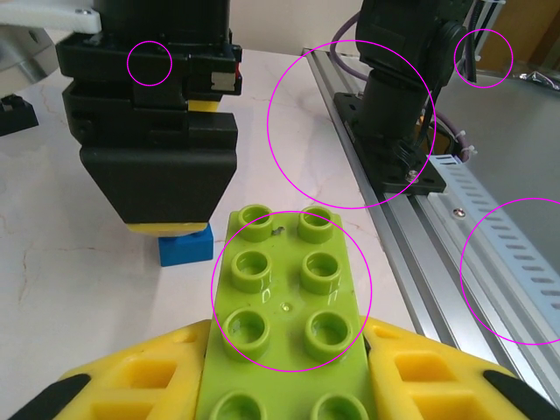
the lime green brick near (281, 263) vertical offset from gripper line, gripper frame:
Up: 0.025 meters
